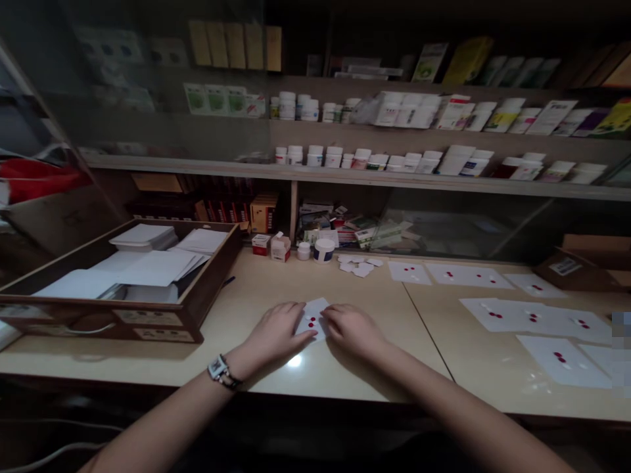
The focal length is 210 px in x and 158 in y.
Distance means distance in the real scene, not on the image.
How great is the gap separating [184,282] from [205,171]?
1.063 feet

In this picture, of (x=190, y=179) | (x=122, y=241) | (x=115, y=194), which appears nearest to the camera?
(x=122, y=241)

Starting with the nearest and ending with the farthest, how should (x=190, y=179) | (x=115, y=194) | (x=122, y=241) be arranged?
(x=122, y=241)
(x=115, y=194)
(x=190, y=179)

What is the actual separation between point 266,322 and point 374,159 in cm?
49.3

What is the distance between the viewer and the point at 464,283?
0.591 m

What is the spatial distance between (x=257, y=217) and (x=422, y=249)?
54.6cm

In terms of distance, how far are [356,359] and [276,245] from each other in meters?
0.354

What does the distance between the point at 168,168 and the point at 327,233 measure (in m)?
0.472

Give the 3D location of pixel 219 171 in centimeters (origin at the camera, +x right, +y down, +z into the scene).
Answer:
(-22.1, -19.5, 45.7)

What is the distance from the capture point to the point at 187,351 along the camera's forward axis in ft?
1.136

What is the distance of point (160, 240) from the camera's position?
50.3cm

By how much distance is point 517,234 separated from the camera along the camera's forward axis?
0.730 meters

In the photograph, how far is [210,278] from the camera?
1.334 ft

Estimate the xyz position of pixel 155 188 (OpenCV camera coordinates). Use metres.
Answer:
(-0.483, -0.193, 0.594)

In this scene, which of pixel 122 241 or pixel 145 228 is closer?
pixel 122 241

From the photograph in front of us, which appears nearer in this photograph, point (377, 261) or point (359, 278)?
point (359, 278)

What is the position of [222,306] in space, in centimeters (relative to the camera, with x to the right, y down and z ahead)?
(-20.4, 20.1, 44.1)

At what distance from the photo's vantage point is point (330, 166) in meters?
0.490

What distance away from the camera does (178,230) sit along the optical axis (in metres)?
0.571

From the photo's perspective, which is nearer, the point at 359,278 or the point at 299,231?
the point at 359,278

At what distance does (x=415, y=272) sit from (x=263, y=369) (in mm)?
479

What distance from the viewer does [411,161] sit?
494mm

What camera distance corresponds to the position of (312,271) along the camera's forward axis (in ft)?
1.839
